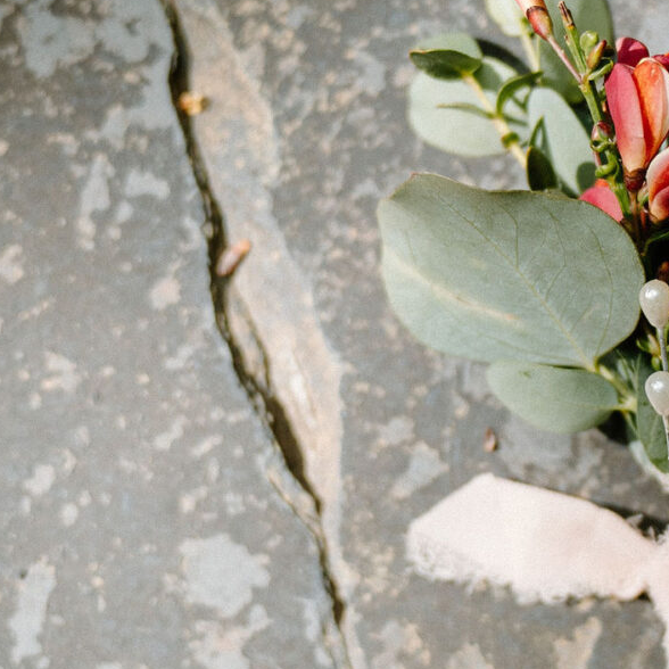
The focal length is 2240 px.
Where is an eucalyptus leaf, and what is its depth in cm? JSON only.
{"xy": [506, 273], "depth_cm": 35.6}
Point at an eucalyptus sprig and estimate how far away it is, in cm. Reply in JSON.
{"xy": [650, 226], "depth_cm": 36.0}
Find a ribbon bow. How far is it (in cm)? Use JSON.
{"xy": [620, 561], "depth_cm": 38.1}
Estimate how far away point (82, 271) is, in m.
0.40
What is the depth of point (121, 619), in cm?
39.3
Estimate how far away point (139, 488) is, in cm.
39.5
